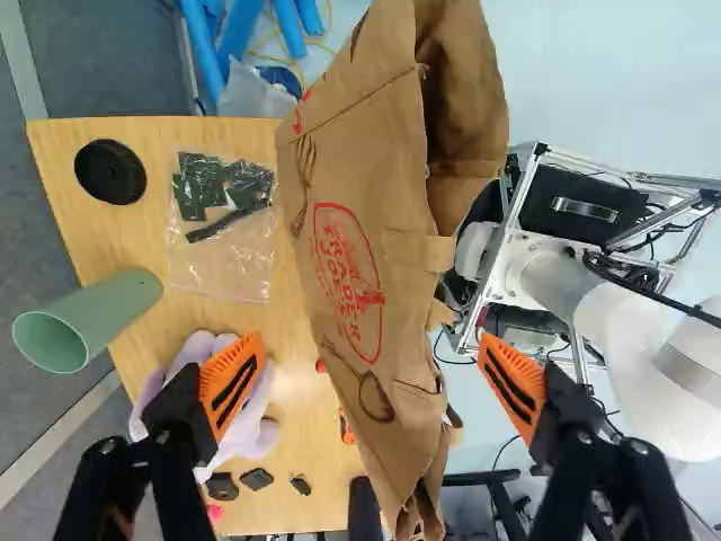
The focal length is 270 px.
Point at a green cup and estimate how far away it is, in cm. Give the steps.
Location: (61, 337)
Edges: (78, 291), (103, 349)
Size in the image = sqrt((103 - 78)^2 + (349 - 291)^2) = 63 px
Actual size ≈ 8.3 cm
Depth = focal length * actual size / size in the image = 270 * 8.3 / 63 = 35.6 cm
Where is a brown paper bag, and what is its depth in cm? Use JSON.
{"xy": [391, 143], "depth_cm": 14.7}
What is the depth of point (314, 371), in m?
0.56
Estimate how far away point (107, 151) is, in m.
0.37
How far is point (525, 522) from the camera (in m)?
2.09
